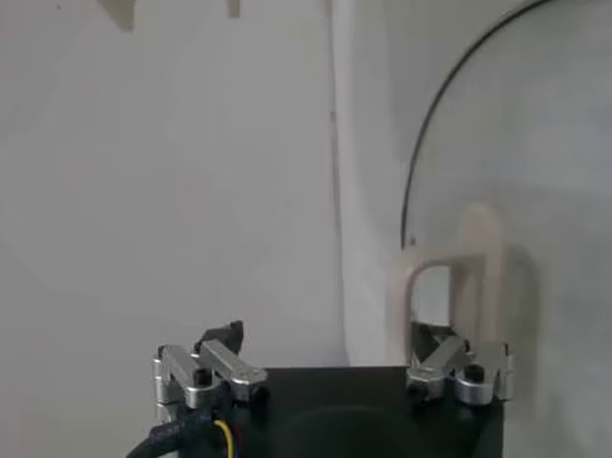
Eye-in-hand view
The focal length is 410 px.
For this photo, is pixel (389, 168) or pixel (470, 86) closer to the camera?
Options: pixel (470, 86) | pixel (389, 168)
pixel (470, 86)
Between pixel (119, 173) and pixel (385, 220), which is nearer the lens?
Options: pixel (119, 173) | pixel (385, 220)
pixel (385, 220)
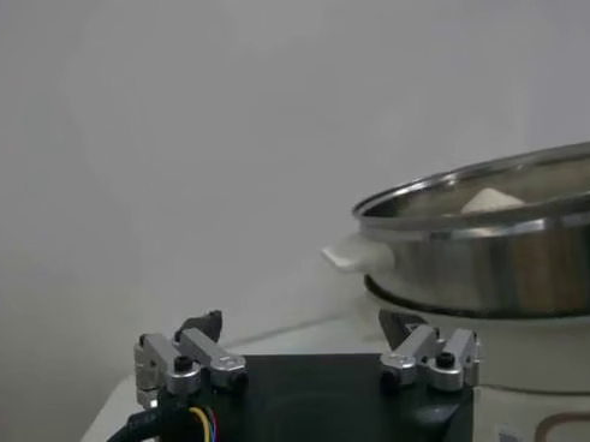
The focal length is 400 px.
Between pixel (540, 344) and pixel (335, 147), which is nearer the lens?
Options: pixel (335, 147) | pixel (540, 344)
pixel (540, 344)
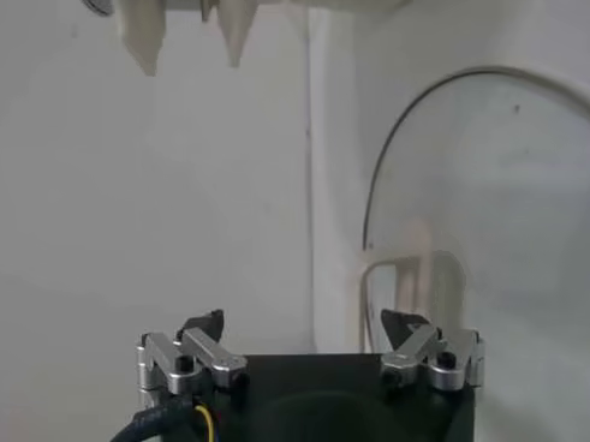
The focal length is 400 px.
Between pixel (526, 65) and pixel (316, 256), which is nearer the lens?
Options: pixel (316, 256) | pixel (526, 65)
pixel (526, 65)
